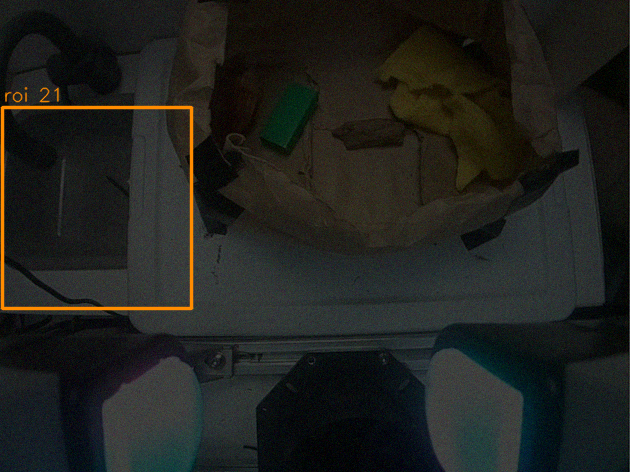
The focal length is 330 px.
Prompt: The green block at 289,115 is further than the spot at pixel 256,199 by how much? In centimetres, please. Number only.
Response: 10.3

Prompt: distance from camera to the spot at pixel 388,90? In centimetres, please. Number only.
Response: 30.2

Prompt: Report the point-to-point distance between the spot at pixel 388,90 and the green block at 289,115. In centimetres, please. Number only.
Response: 10.1

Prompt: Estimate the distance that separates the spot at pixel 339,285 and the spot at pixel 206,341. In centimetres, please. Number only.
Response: 12.8

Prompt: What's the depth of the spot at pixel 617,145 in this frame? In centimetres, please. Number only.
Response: 31.1

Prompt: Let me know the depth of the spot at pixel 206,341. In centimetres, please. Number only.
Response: 28.6

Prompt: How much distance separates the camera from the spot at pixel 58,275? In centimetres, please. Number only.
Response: 30.8

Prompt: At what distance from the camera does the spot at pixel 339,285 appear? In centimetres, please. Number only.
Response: 28.7

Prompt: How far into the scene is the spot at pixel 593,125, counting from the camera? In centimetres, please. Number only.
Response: 31.4

